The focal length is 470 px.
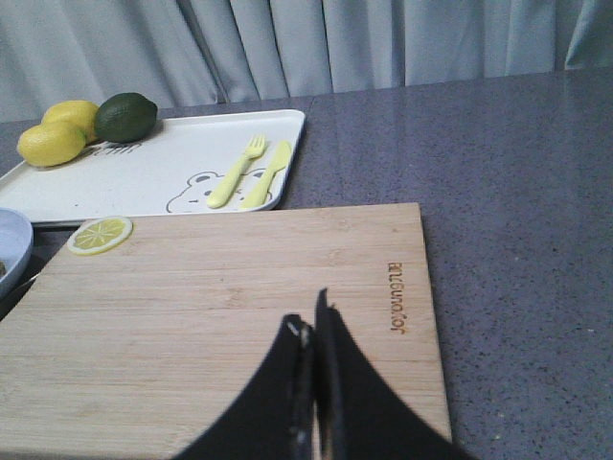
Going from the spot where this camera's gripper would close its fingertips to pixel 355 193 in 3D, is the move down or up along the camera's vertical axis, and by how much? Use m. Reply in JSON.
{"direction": "up", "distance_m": 0.059}

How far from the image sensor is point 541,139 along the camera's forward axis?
0.529 meters

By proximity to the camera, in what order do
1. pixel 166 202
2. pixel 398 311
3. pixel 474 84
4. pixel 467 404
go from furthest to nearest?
pixel 474 84
pixel 166 202
pixel 398 311
pixel 467 404

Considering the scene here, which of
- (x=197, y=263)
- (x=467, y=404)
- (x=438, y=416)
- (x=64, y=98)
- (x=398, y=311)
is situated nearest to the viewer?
(x=438, y=416)

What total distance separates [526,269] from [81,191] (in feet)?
1.603

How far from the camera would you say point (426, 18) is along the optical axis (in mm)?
675

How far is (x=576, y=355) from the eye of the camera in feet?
0.959

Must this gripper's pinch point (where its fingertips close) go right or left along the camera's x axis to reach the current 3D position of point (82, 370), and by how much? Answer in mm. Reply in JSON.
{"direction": "left", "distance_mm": 150}

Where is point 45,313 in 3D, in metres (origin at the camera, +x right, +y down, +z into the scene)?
(-0.202, 0.074, 0.372)

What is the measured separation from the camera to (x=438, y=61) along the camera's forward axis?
0.708 metres

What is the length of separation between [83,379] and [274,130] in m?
0.417

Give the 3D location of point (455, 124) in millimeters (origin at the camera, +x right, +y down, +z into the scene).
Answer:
(191, -119, 596)

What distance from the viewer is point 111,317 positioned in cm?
35.7

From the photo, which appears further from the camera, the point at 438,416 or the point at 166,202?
the point at 166,202

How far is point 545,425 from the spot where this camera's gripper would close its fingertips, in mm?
208

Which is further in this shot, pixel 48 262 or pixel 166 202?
pixel 166 202

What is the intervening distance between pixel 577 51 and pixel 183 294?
0.651m

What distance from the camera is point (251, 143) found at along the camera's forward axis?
0.607 m

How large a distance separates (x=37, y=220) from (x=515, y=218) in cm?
47.7

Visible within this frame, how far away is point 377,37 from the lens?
699mm

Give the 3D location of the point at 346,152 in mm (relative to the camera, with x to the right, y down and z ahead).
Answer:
(52, -80, 571)

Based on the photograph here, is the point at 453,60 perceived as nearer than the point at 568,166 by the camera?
No

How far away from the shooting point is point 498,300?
1.111 ft

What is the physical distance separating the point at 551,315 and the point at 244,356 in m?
0.207

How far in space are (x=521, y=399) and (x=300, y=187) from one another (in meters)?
0.306

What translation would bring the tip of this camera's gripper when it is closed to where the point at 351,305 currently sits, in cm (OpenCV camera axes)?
(3.0, 2.9, 21.5)

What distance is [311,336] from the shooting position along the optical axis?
0.098m
